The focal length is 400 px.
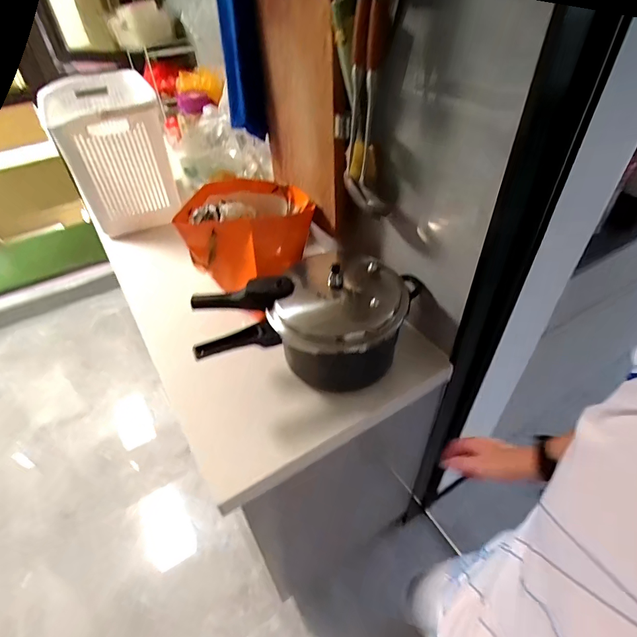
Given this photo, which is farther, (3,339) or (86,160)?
(3,339)

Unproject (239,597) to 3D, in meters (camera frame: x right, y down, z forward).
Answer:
(-0.245, 0.864, 1.245)

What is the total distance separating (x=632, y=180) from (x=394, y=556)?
4.420 ft

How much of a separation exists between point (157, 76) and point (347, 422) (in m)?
1.702

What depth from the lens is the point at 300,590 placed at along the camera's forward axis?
1.295m

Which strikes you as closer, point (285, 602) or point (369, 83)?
point (369, 83)

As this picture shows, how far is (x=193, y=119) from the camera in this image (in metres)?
1.493

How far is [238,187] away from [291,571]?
3.962 feet

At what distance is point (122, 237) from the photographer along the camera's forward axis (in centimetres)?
120.4

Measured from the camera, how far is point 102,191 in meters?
1.132

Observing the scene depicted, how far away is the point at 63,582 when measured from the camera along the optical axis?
52.43 inches

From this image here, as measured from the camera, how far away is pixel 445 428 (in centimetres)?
136.8

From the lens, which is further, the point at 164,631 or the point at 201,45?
the point at 164,631

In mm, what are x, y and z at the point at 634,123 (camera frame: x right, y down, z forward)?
(532, -328, 675)

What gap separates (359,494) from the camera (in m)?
1.451

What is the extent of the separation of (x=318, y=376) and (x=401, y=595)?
953 mm

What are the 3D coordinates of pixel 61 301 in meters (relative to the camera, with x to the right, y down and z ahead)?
(-1.417, -0.093, 2.216)

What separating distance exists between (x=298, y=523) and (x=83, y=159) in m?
1.296

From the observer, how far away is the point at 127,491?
157.2 cm

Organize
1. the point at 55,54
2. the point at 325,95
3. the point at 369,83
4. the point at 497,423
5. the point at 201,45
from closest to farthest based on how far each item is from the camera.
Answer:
the point at 369,83
the point at 325,95
the point at 201,45
the point at 497,423
the point at 55,54

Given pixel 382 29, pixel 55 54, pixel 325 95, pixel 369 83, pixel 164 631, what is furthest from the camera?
pixel 55 54

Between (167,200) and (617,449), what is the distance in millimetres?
1259

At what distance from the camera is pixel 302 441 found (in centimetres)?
74.5
